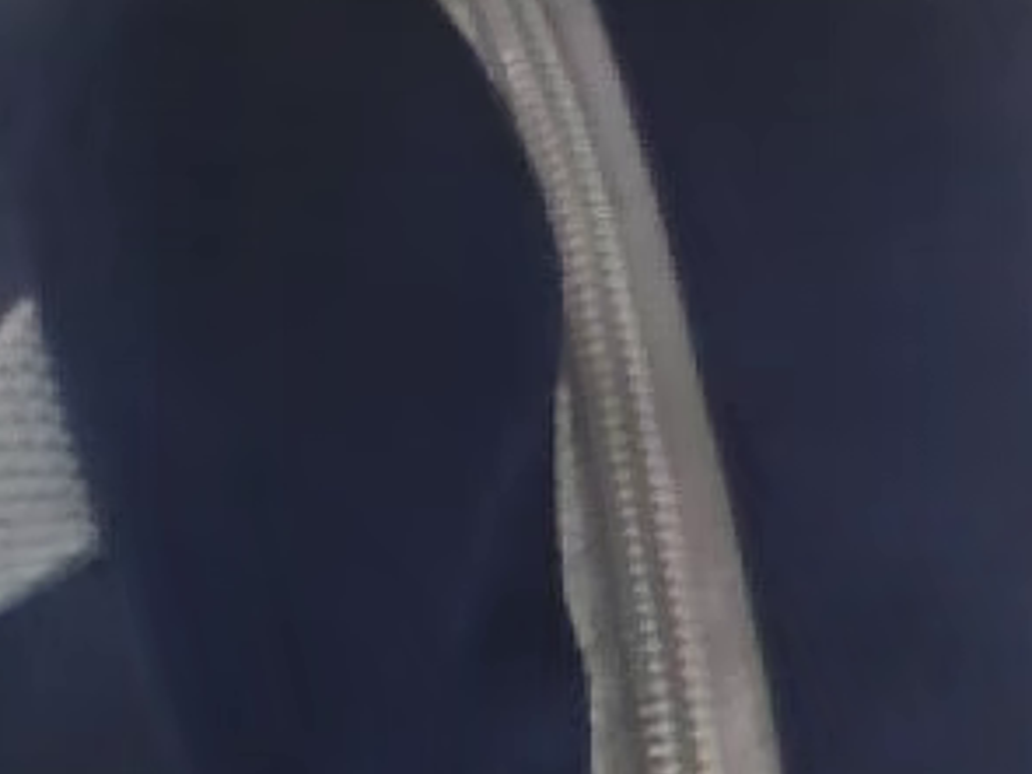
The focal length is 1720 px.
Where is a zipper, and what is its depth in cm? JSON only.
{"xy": [627, 537], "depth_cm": 12.2}
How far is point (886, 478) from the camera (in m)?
0.135
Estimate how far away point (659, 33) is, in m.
0.132
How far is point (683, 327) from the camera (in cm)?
12.6
